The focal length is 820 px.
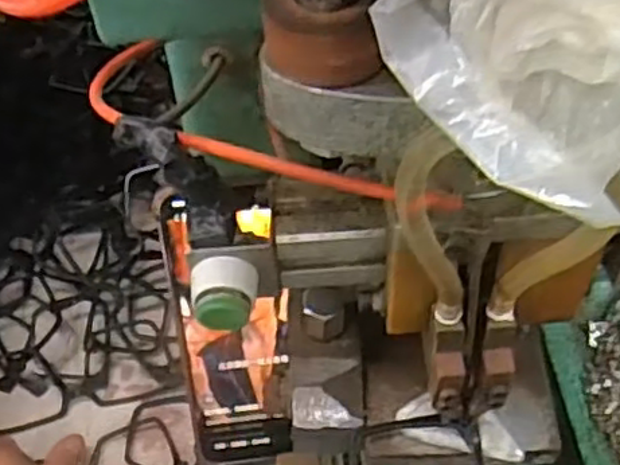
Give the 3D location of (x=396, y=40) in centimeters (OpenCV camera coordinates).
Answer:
(2.0, -4.3, 19.2)

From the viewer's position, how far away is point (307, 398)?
329mm

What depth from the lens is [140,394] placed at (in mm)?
552

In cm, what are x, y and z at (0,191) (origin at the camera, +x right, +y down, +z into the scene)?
(-22.3, -2.8, 58.9)

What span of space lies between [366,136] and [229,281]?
7.9 centimetres

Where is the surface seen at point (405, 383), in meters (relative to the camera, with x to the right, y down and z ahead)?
(0.040, 0.064, 0.338)

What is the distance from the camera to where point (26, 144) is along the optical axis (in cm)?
59.4

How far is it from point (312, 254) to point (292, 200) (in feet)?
0.067

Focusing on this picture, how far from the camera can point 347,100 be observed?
0.219 m

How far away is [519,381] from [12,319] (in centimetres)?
39.8

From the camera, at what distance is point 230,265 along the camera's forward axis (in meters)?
0.279

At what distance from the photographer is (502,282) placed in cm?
27.3

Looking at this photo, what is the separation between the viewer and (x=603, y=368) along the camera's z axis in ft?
1.536

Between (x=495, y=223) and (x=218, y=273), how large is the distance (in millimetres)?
92

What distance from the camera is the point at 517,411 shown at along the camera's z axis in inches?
13.21

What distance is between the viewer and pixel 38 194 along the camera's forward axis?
1.966 feet
